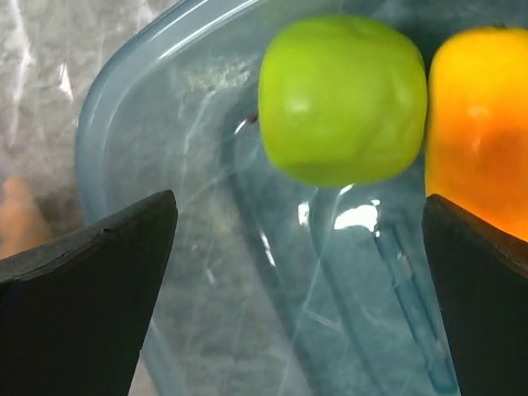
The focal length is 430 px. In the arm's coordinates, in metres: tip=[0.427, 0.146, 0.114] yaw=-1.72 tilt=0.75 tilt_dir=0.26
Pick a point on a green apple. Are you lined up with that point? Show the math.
Green apple: at (342, 81)
Spot straight below the gripper: (326, 180)
Offset right in the image ≈ 0.008 m
Offset up in the image ≈ 0.041 m
Image right, in the arm's axes = (cos(yaw), sin(yaw)) = (cos(-1.72), sin(-1.72)) = (-0.149, -0.989)
Image up, in the arm's axes = (-sin(yaw), cos(yaw)) = (0.989, -0.149)
Move = offset right * image right + offset up * image up = 0.008 * (-0.149, -0.989) + 0.041 * (0.989, -0.149) = (0.039, -0.014) m
New position = tip + move = (0.427, 0.146) + (0.039, -0.014) = (0.466, 0.132) m
Length of the move = sqrt(0.039^2 + (-0.014)^2) = 0.041 m
Lined up (within 0.02 m)? 0.041 >= 0.02, so no
